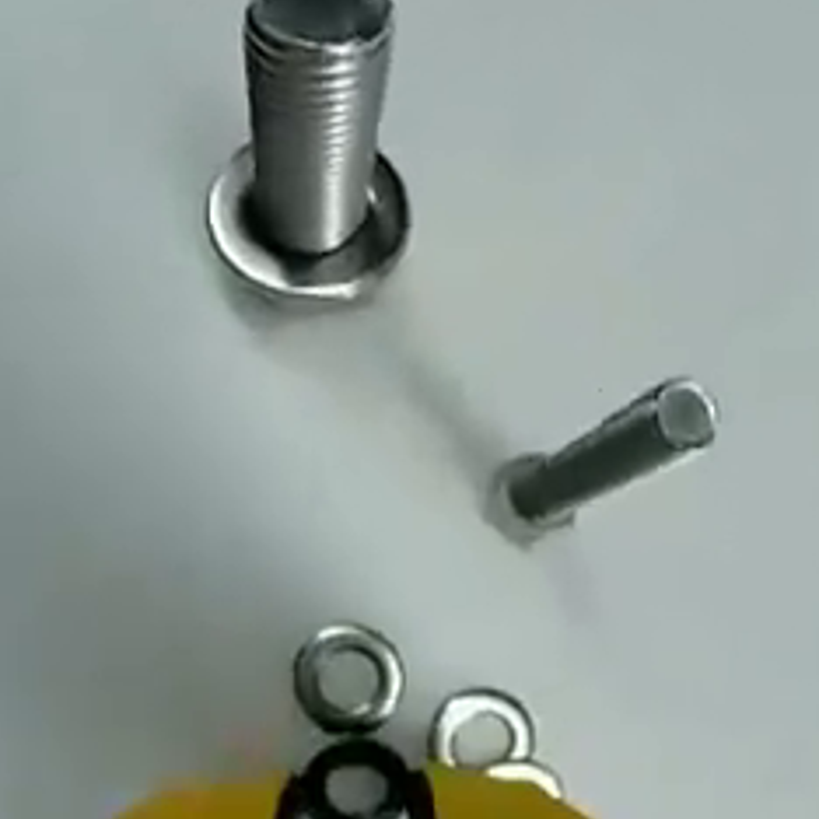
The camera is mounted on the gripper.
**Question:** gripper aperture needed for the small grey metal washer at (341, 642)?
**Answer:** 1.9 cm

**Question:** I'd like the distance from the camera to the separate bolt at (666, 428).
**Answer:** 7.6 cm

**Question:** What is the distance between the camera and the small grey metal washer at (341, 642)?
**Answer:** 12.6 cm

